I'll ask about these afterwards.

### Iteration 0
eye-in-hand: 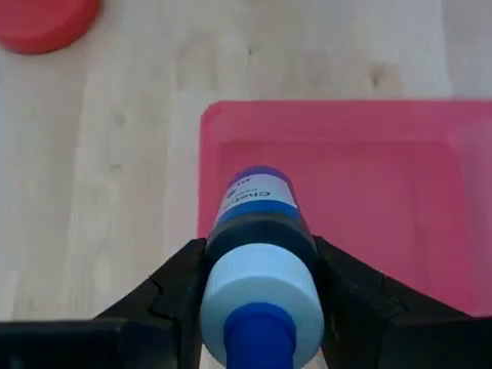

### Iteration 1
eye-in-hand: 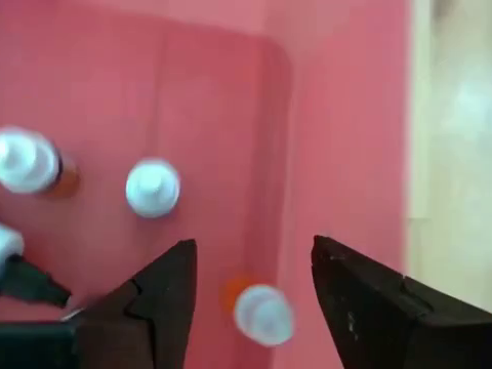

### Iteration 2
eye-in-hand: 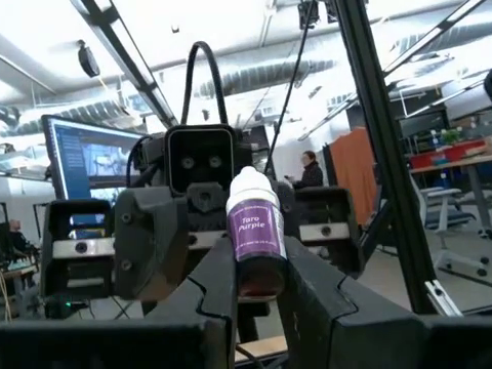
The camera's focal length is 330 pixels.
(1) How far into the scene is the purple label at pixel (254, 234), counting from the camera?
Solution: 9.7 cm.
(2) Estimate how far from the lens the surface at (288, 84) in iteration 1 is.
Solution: 16.6 cm.
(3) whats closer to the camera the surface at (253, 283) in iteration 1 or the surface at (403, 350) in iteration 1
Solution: The surface at (403, 350) in iteration 1.
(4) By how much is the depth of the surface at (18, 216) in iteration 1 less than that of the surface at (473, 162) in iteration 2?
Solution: 358.5 cm.
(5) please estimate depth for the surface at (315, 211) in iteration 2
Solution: 22.3 cm.
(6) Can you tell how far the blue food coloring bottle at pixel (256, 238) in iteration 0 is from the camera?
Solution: 9.2 cm.
